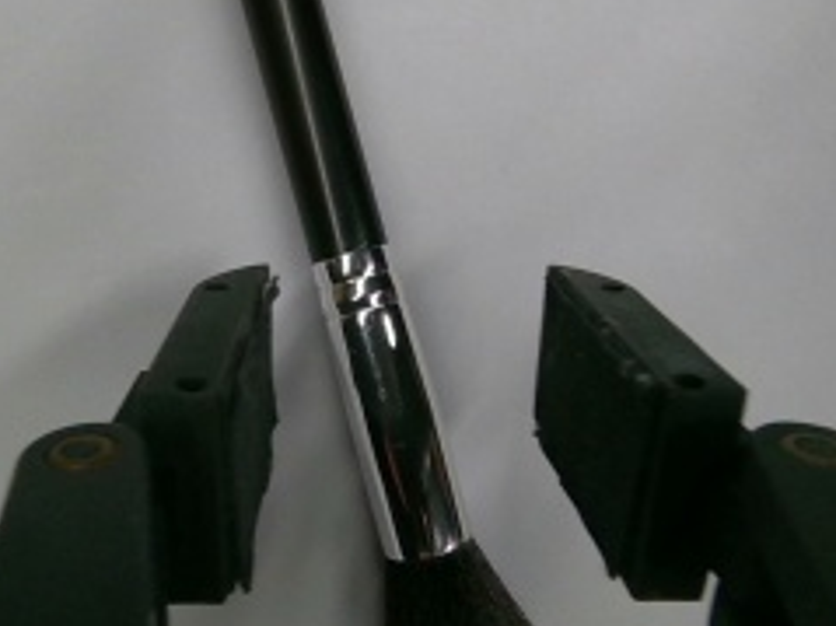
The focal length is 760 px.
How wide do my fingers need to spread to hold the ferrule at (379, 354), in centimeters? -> About 1.2 centimeters, judging by the image.
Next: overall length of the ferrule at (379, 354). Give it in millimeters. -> around 46 millimeters
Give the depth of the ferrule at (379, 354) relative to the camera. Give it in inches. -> The camera is 4.4 inches from the ferrule at (379, 354).
